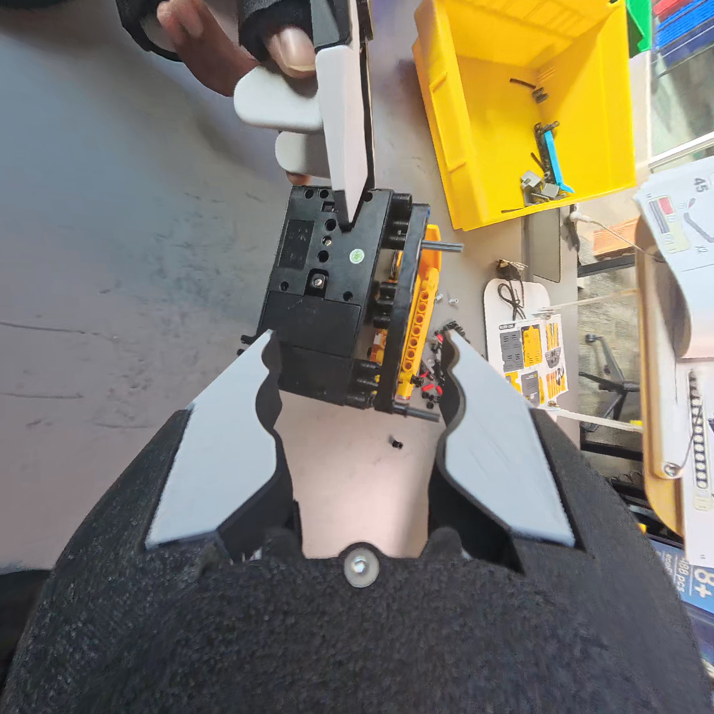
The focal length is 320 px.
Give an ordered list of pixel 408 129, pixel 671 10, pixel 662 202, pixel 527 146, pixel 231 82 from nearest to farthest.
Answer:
1. pixel 231 82
2. pixel 662 202
3. pixel 408 129
4. pixel 527 146
5. pixel 671 10

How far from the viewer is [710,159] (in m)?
0.261

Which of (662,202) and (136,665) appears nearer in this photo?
(136,665)

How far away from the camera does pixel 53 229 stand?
183 mm

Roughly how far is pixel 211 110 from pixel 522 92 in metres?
0.440

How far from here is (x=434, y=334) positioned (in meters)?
0.348

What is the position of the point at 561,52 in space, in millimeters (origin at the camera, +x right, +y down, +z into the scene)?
(281, -417, 434)

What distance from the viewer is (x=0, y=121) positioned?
0.174m

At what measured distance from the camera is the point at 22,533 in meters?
0.171

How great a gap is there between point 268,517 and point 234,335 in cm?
18.6

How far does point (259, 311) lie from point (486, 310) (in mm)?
283

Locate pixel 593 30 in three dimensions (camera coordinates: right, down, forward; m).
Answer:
(0.304, -0.418, 0.405)

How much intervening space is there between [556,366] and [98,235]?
1.847 feet

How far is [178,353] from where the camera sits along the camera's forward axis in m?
0.214

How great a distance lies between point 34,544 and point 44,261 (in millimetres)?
154

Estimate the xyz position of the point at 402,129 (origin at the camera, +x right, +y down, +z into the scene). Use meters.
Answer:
(0.048, -0.237, 0.333)

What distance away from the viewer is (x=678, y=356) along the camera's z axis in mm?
273

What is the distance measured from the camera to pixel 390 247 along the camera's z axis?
159mm

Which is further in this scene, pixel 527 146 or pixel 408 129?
pixel 527 146

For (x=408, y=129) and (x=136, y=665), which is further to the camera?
(x=408, y=129)

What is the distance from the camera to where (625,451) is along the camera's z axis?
1.623 metres

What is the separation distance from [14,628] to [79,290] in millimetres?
172

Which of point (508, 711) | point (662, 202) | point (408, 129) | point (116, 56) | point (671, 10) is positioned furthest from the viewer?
point (671, 10)
